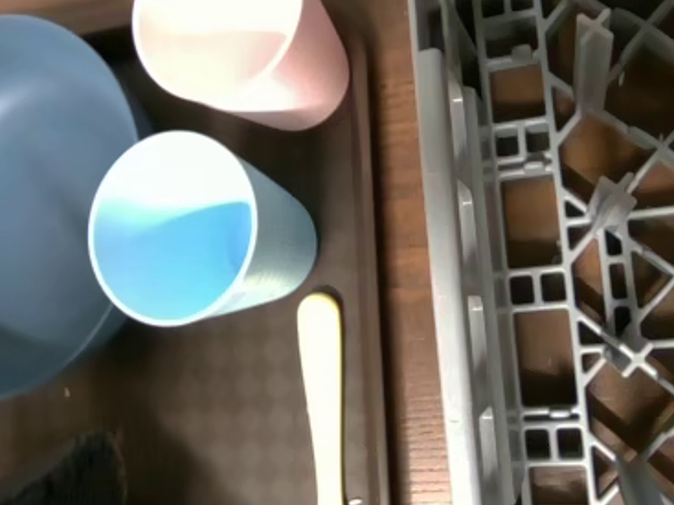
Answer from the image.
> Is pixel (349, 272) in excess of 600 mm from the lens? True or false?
False.
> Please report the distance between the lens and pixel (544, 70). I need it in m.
0.259 m.
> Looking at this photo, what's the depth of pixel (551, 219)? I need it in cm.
26.3 cm.
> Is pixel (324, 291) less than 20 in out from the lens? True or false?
True.
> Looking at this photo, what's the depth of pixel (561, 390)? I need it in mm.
259 mm.
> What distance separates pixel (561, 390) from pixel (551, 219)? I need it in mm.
78 mm.
